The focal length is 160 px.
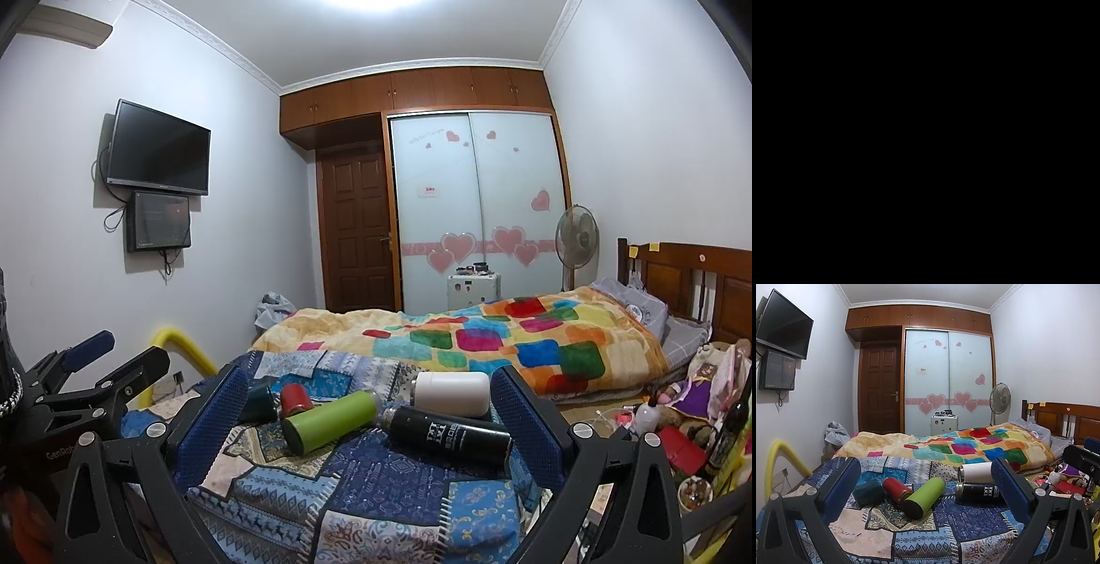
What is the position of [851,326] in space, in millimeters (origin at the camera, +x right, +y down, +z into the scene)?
(-1279, -1610, 2013)

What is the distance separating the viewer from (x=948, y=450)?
1.002 metres

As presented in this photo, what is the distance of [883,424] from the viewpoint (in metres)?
2.969

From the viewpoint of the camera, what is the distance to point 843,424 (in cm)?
235.8

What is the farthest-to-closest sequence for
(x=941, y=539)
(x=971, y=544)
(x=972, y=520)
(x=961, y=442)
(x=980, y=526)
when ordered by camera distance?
(x=961, y=442) > (x=972, y=520) > (x=980, y=526) > (x=941, y=539) > (x=971, y=544)

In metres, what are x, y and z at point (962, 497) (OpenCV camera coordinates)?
(0.104, 0.219, 0.425)

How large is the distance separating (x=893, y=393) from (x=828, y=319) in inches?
70.85

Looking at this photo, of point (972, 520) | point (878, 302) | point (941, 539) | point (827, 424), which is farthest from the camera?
point (878, 302)

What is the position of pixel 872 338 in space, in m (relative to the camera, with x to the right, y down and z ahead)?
(-1.093, -1.635, 2.580)

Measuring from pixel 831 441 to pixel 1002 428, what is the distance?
1.909m

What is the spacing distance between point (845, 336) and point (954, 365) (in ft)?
6.310

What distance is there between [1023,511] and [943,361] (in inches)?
97.73

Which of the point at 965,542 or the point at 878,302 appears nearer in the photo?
the point at 965,542

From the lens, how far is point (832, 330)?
1.599 m

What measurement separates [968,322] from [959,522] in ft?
9.154

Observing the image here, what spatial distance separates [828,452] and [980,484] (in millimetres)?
1926

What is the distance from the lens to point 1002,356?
212.7 cm

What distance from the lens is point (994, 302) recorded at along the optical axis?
1.855m

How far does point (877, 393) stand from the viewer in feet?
9.410

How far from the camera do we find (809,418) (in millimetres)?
1353

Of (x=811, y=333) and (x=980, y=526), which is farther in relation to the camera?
(x=811, y=333)

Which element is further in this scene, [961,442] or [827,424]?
[827,424]

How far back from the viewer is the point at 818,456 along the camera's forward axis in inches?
59.97
